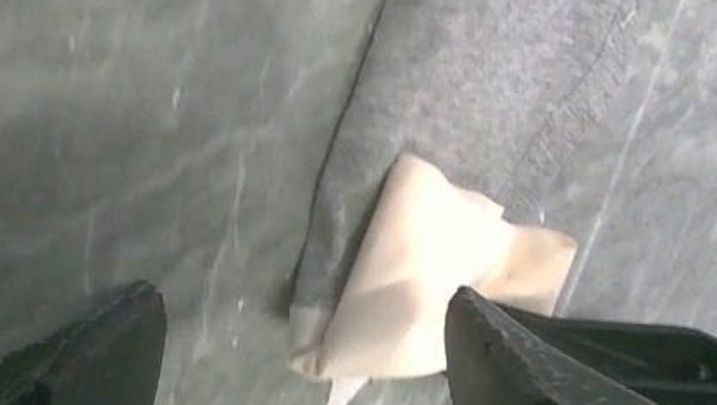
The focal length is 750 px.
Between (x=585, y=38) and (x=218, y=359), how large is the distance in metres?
0.14

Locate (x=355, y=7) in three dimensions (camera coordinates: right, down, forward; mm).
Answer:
(-1, -43, 166)

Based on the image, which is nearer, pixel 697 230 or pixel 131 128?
pixel 131 128

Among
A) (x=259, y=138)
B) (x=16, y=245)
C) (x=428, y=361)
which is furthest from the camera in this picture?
(x=428, y=361)

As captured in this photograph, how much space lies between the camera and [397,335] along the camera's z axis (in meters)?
0.18

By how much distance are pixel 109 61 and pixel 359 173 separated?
0.213 ft

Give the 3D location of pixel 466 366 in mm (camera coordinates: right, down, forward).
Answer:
(18, 28, 127)

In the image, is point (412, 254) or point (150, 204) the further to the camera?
point (412, 254)

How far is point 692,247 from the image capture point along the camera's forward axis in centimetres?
33.6

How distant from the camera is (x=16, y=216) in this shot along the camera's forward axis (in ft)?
0.42

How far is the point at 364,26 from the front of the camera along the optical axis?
0.555 ft

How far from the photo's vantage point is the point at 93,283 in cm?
14.1

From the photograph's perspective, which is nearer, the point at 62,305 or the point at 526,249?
the point at 62,305

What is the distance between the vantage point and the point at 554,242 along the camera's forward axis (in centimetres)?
22.3

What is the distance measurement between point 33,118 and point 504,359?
0.09 m

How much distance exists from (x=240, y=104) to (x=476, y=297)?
0.06m

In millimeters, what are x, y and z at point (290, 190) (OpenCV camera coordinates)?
(-16, -3, 168)

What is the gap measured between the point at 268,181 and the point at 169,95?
0.105 feet

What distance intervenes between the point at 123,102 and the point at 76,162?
1.4 cm

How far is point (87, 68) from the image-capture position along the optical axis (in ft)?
0.42

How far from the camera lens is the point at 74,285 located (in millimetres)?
138

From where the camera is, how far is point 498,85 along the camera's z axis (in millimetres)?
191

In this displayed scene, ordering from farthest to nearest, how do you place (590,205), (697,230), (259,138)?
1. (697,230)
2. (590,205)
3. (259,138)
